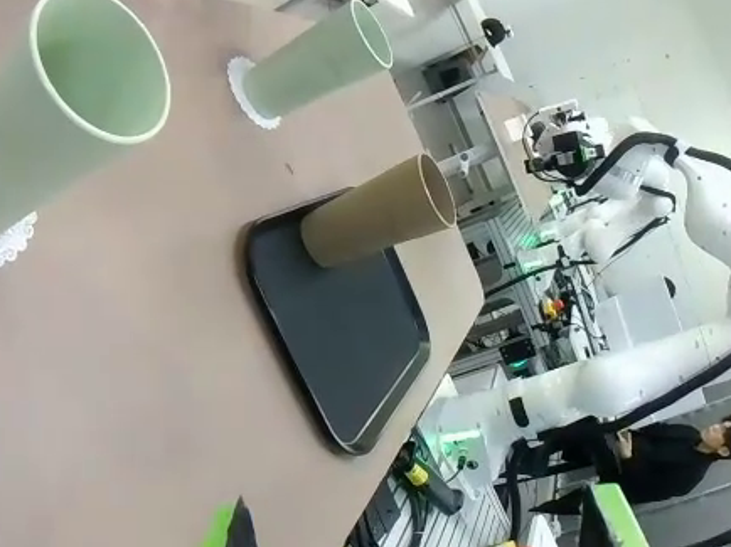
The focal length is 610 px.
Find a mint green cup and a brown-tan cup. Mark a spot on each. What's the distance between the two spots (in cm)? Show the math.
Mint green cup: at (56, 133), depth ~ 21.1 cm
Brown-tan cup: at (401, 207), depth ~ 60.2 cm
Difference in the image plane ~ 12.6 cm
Depth difference = 60.2 - 21.1 = 39.1 cm
Total distance = sqrt(difference in the image plane**2 + depth difference**2) = sqrt(12.6**2 + 39.1**2) = 41.1 cm
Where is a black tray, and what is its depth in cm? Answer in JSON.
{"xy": [349, 325], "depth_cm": 69.0}
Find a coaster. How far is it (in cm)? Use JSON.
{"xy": [4, 249], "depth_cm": 31.2}
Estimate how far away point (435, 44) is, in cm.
407.9
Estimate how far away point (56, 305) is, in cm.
34.2
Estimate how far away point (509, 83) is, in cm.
410.4
